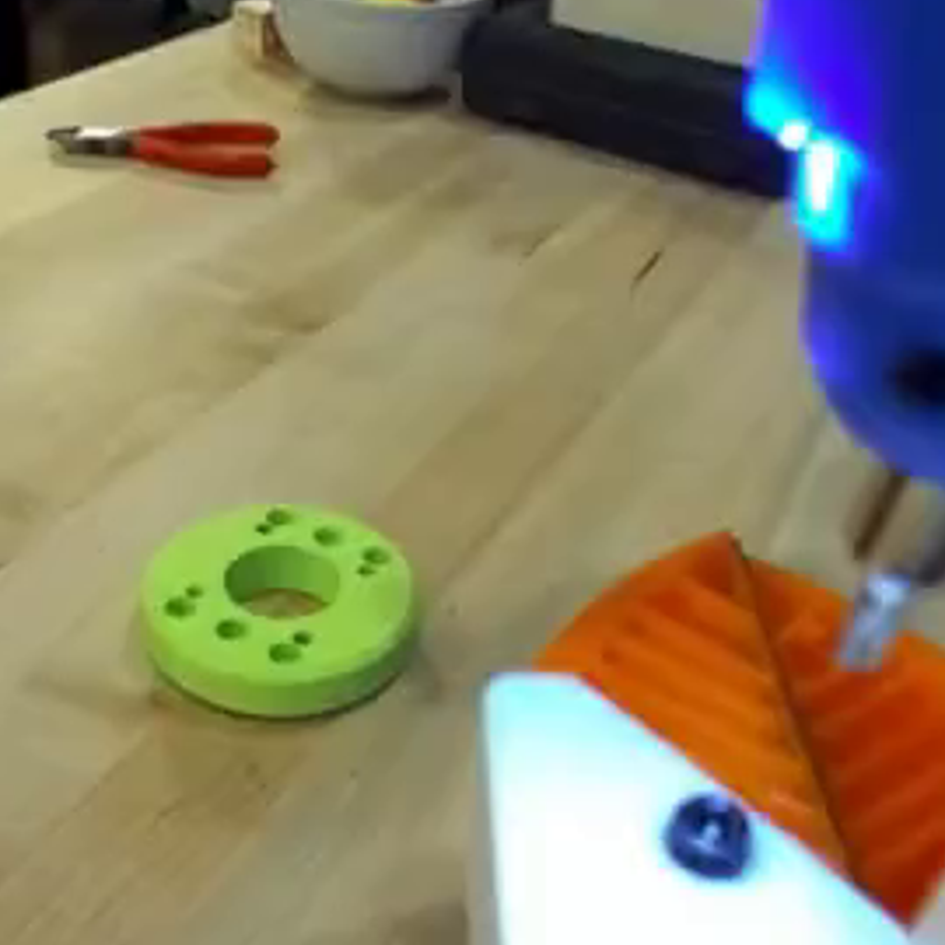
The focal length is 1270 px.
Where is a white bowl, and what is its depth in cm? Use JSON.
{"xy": [376, 47], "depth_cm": 81.9}
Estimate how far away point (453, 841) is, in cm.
36.0
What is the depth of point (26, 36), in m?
2.745
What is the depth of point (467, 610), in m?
0.442
